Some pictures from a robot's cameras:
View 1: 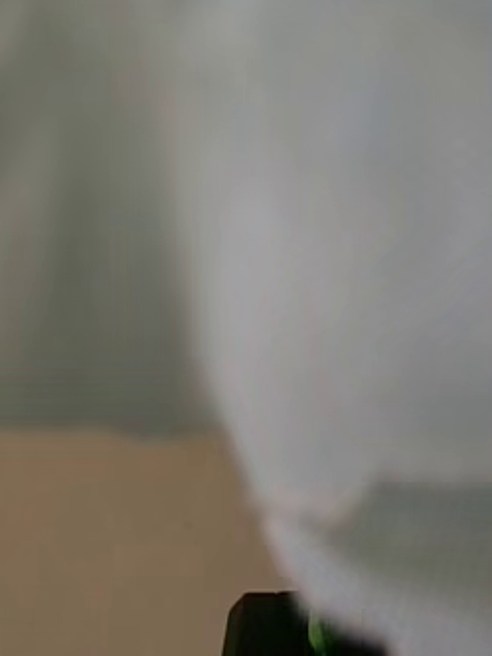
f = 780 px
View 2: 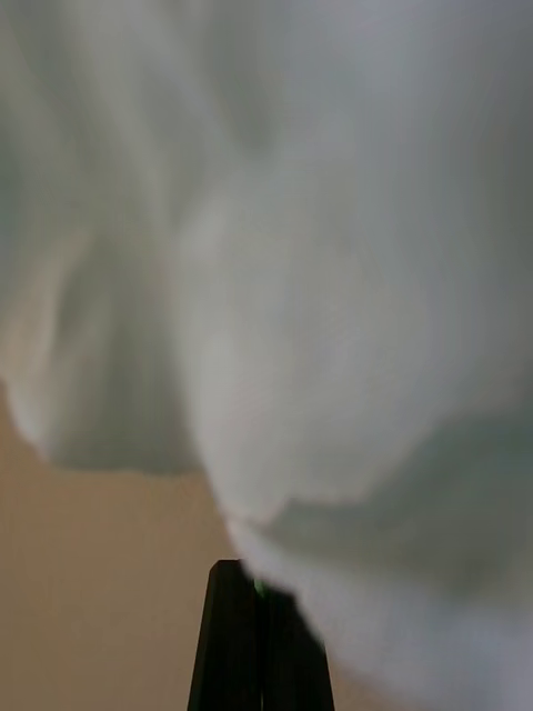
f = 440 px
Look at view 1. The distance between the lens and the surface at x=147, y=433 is 0.202 m.
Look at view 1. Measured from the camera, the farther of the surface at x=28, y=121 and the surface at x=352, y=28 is the surface at x=28, y=121.
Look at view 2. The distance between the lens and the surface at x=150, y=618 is 0.209 m.
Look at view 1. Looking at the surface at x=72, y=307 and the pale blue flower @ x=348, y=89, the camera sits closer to the pale blue flower @ x=348, y=89.
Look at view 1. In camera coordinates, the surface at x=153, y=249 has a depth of 0.186 m.
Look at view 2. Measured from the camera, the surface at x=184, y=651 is 0.205 m away.
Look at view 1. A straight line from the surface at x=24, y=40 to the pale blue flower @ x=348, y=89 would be 0.085 m long.
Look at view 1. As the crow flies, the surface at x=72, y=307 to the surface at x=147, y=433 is 0.037 m.
